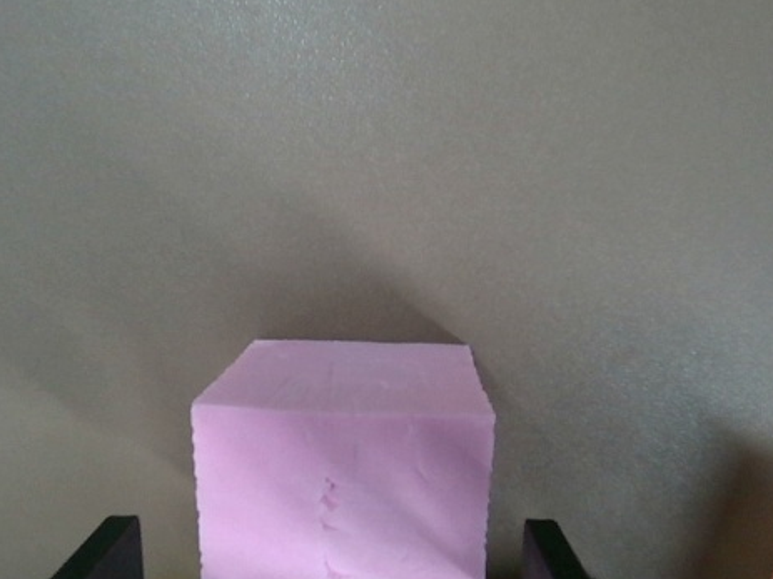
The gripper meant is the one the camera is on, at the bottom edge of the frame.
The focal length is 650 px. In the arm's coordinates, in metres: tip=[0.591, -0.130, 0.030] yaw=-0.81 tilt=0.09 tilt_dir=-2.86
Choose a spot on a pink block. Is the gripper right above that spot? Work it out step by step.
Pink block: at (343, 504)
Going straight down, the gripper lands at: (332, 555)
Offset right in the image: about 0.006 m
Offset up in the image: about 0.026 m
Image right, in the arm's axes = (cos(yaw), sin(yaw)) = (cos(-0.81), sin(-0.81)) = (0.689, -0.724)
Image up, in the arm's axes = (-sin(yaw), cos(yaw)) = (0.724, 0.689)
Move = offset right * image right + offset up * image up = 0.006 * (0.689, -0.724) + 0.026 * (0.724, 0.689) = (0.023, 0.014) m
Goal = tip + move = (0.591, -0.130) + (0.023, 0.014) = (0.614, -0.116) m
Length of the move = sqrt(0.023^2 + 0.014^2) = 0.027 m
Lined up (within 0.02 m)? 0.027 >= 0.02, so no
